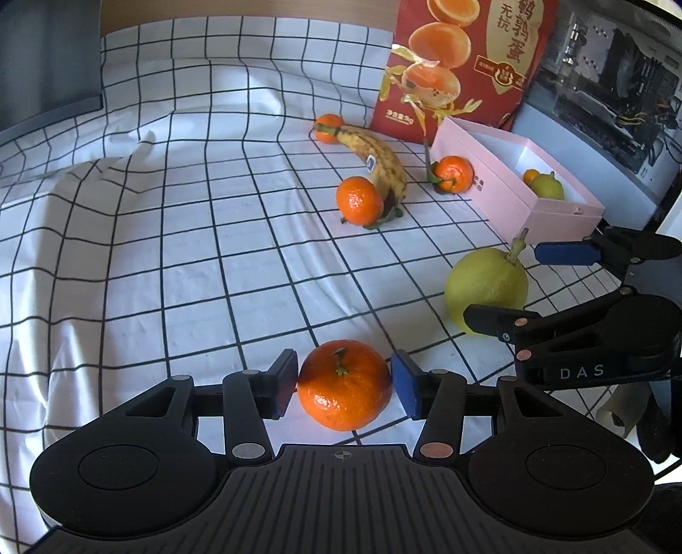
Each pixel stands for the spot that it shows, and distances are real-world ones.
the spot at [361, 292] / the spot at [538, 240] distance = 25.0cm
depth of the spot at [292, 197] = 29.8cm
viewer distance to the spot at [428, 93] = 38.7cm
